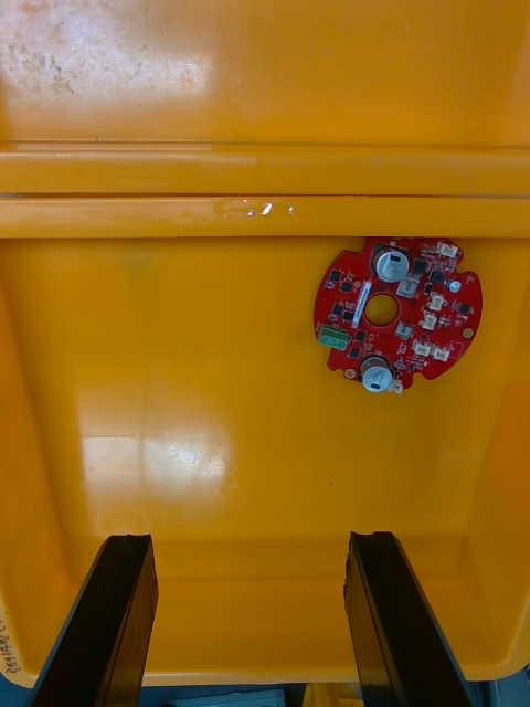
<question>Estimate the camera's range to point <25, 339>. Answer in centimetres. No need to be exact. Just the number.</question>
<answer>26</answer>
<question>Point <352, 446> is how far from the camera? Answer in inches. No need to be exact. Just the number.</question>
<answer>11</answer>
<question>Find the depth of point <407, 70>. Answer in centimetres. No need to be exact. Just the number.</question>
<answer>21</answer>
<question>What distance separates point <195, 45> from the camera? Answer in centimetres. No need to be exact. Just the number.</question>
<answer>20</answer>
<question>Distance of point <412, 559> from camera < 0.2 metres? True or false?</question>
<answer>False</answer>
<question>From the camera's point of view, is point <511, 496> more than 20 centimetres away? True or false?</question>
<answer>True</answer>
